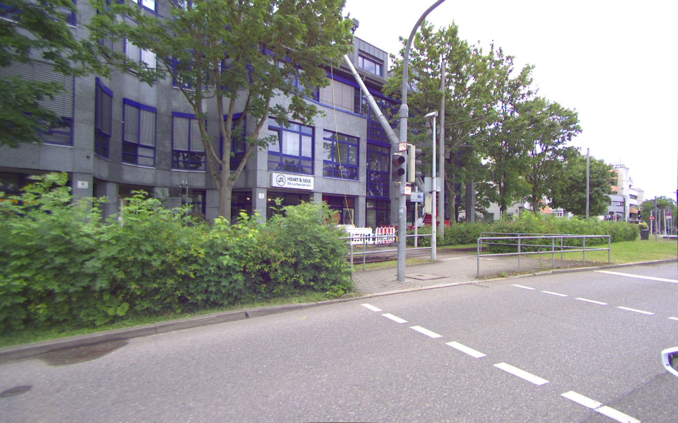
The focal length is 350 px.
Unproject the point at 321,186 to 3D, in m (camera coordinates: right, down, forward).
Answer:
(-1.20, -1.60, 20.84)

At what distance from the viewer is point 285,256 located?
611cm

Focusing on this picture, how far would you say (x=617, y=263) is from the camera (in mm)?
11913

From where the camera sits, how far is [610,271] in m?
10.6

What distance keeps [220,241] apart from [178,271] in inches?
28.3

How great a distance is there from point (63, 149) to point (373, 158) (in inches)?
777

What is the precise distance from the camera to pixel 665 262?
13.2 metres

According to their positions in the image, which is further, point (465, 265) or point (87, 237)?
point (465, 265)

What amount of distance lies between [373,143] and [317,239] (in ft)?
61.5

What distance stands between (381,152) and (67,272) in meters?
22.7

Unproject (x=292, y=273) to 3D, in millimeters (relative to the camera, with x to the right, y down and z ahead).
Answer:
(-893, 1039, 6366)

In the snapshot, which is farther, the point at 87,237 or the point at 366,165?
the point at 366,165

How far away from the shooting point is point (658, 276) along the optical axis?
9871 millimetres

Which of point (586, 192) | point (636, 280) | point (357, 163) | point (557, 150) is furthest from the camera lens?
point (586, 192)

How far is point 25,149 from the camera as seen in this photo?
11.9 m

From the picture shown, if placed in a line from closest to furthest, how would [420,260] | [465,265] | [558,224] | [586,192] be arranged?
[465,265] → [420,260] → [558,224] → [586,192]

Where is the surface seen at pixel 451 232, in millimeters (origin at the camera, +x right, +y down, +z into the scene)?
(6722, 1100, 21185)

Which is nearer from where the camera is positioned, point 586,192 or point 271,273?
point 271,273

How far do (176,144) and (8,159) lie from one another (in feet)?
24.9

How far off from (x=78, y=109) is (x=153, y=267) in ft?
38.6

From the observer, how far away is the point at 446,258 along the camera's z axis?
13.1m

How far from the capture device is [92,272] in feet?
14.4

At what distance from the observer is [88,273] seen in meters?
4.38
